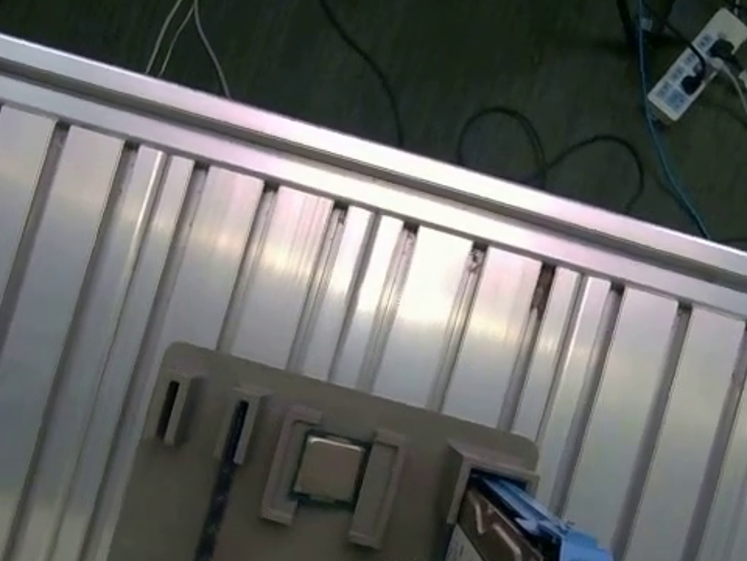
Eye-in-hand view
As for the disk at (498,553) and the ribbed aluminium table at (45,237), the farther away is the ribbed aluminium table.
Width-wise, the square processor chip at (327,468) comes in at 31 mm.
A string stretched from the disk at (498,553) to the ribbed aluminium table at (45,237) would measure 287 mm.
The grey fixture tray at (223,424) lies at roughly 305 mm from the camera.
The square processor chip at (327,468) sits 320 mm from the camera.
